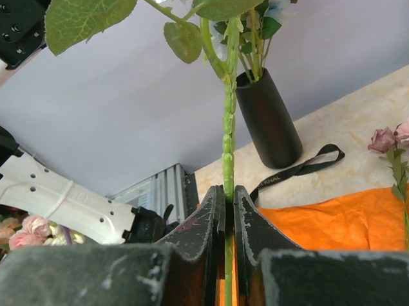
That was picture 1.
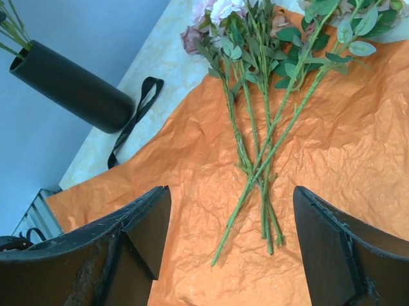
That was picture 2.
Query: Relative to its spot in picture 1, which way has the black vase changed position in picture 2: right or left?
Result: Left
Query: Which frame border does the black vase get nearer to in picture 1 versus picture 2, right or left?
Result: Right
